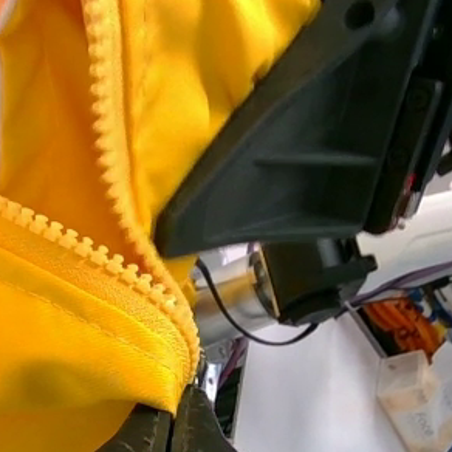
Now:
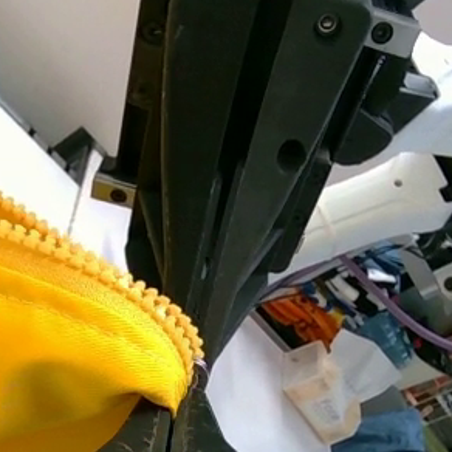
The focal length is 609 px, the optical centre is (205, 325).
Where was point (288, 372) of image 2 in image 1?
[384, 379]
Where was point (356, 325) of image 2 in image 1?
out of view
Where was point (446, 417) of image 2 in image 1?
out of view
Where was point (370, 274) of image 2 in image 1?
out of view
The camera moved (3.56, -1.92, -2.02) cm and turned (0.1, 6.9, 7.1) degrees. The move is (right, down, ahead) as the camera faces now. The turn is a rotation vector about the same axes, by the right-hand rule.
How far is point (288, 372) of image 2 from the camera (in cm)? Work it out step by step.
Match in image 1: (384, 379)
Lens distortion: small
Corrected for the turn = (384, 379) rotated by (-0.1, -6.9, -7.1) degrees = (312, 361)
Parallax in x = 312 - 288 = 24 px
Pixels from centre = 312 - 205 = 107 px
Depth = (focal length * move right - pixels from centre * move ahead) / parallax = (609 * 3.56 - 107 * (-2.02)) / 24 = (2168.04 - (-216.14)) / 24 = 2384.18 / 24 = 99.3 cm
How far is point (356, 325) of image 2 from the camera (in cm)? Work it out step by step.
Match in image 1: out of view, so can't triangulate
Depth by eye: about 112.4 cm
